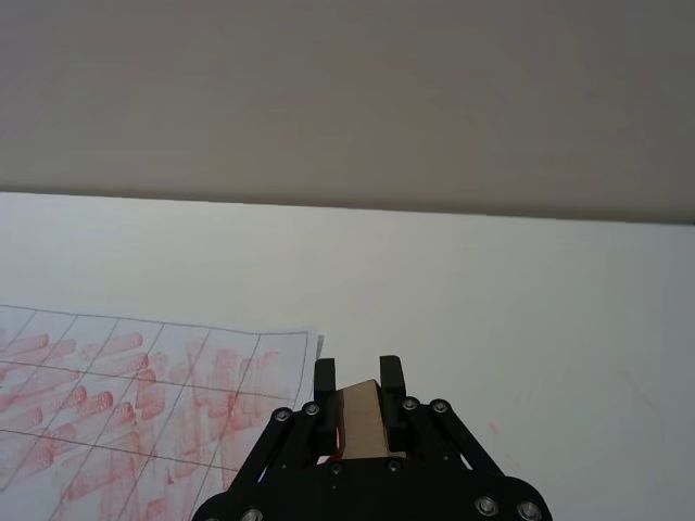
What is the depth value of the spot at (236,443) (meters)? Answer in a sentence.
Along the camera's viewing axis, the spot at (236,443) is 0.222 m out.
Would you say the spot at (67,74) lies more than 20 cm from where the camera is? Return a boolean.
True
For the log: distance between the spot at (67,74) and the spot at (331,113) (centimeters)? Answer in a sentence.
The straight-line distance between the spot at (67,74) and the spot at (331,113) is 19.4 cm.
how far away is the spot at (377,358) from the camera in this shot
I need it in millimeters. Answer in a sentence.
Relative to the camera, the spot at (377,358) sits at a depth of 242 mm.
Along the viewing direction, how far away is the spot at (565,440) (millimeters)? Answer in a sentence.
The spot at (565,440) appears at a camera distance of 205 mm.
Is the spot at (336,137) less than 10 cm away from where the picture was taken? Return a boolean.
False
